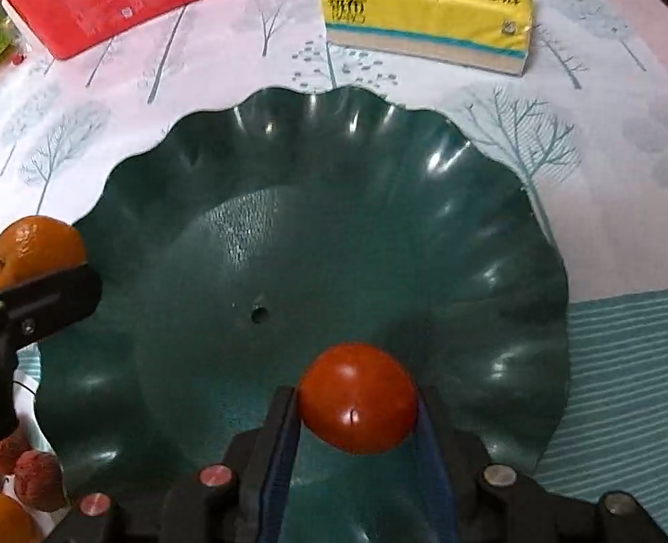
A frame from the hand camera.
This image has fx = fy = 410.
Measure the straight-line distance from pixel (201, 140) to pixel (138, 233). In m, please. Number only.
0.059
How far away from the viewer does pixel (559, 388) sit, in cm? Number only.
12.2
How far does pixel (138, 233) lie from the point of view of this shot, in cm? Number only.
19.7
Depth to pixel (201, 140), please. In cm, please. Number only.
20.4
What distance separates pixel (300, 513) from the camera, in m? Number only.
0.135
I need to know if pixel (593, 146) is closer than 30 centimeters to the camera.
yes
